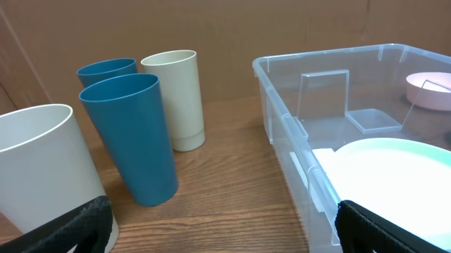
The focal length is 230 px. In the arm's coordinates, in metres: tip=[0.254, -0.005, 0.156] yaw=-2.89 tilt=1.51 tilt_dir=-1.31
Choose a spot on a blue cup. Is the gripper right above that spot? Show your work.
Blue cup: at (121, 100)
Going straight down, the gripper lands: below the picture
Offset right in the picture ≈ -0.107 m
Offset up in the picture ≈ 0.147 m
Picture right, in the arm's axes = (cos(yaw), sin(yaw)) = (cos(-2.89), sin(-2.89)) = (-0.969, -0.249)
Picture up, in the arm's axes = (-sin(yaw), cos(yaw)) = (0.249, -0.969)
Move = offset right × picture right + offset up × picture up = -0.107 × (-0.969, -0.249) + 0.147 × (0.249, -0.969) = (0.140, -0.116) m
Target = tip + move = (0.254, -0.005) + (0.140, -0.116) = (0.394, -0.121) m
Length of the move = √(0.140² + (-0.116)²) = 0.182 m
Lined up (within 0.02 m)? 0.182 ≥ 0.02, so no
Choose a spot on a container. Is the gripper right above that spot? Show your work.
Container: at (335, 102)
Going straight down, the gripper lands: below the picture
Offset right in the picture ≈ 0.212 m
Offset up in the picture ≈ 0.363 m
Picture right, in the arm's axes = (cos(yaw), sin(yaw)) = (cos(-2.89), sin(-2.89)) = (-0.969, -0.249)
Picture up, in the arm's axes = (-sin(yaw), cos(yaw)) = (0.249, -0.969)
Move = offset right × picture right + offset up × picture up = 0.212 × (-0.969, -0.249) + 0.363 × (0.249, -0.969) = (-0.115, -0.405) m
Target = tip + move = (0.254, -0.005) + (-0.115, -0.405) = (0.139, -0.410) m
Length of the move = √((-0.115)² + (-0.405)²) = 0.421 m
Lined up (within 0.02 m)? 0.421 ≥ 0.02, so no
